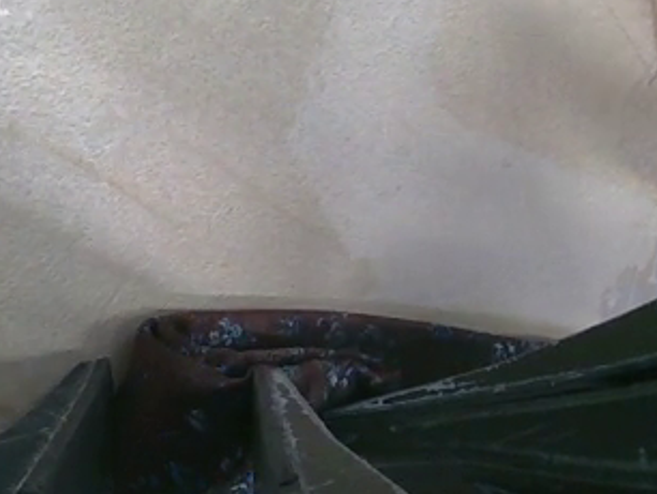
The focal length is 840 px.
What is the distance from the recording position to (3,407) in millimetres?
139

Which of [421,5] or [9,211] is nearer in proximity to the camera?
[9,211]

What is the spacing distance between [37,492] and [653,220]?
0.23m

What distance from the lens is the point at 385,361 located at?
0.603ft

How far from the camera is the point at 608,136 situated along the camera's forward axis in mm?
243

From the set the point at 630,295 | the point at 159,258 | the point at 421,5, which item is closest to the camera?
the point at 159,258

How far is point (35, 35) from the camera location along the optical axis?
0.13 m

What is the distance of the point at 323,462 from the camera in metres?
0.10

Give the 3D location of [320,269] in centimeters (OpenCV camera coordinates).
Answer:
(-0.2, 0.5, 18.1)

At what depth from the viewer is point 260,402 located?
0.13 meters

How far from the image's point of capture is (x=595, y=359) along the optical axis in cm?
14.5

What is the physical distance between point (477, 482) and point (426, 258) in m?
0.06

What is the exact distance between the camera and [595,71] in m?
0.23

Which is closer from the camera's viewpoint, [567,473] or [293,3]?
[567,473]

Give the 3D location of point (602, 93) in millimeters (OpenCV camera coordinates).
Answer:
(73, -42, 236)

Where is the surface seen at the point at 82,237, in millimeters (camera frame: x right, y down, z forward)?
(-43, -2, 142)

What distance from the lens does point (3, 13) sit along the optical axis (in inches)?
4.89

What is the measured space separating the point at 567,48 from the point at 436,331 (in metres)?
0.08

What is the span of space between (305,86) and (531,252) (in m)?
0.09

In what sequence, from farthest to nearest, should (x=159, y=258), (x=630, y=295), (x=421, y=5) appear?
(x=630, y=295) > (x=421, y=5) > (x=159, y=258)

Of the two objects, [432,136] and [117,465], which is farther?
[432,136]

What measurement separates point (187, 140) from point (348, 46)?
0.04 metres

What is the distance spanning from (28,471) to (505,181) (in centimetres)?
15.3
